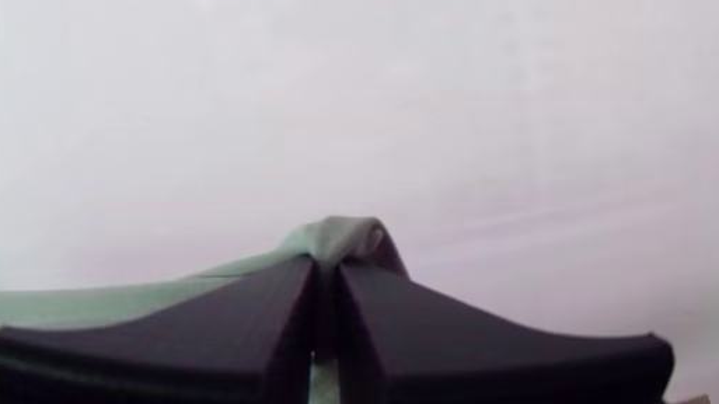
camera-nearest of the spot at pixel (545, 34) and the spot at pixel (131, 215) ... spot at pixel (545, 34)
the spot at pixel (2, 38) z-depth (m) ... 0.380
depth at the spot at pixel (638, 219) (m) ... 0.400
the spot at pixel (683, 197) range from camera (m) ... 0.383
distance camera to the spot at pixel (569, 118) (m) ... 0.361
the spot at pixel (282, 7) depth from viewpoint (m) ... 0.344
